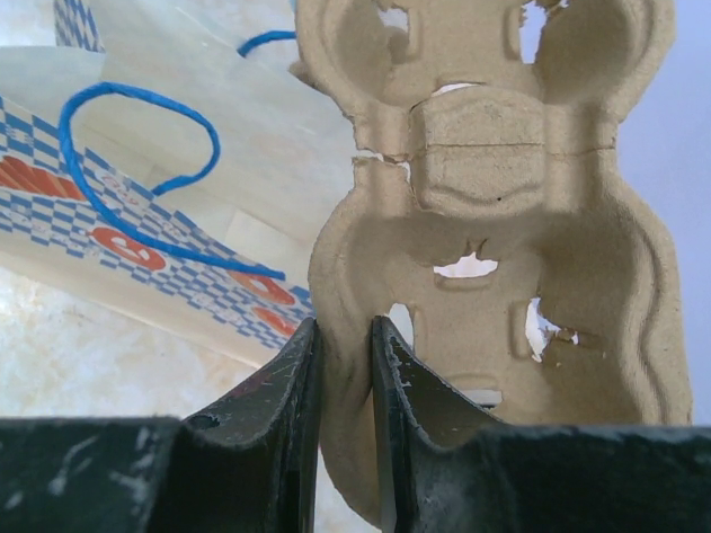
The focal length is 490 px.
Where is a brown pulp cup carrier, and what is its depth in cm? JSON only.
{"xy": [512, 194], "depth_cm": 13.2}
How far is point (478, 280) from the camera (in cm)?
16.7
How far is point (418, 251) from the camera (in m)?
0.155
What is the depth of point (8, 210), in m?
0.308
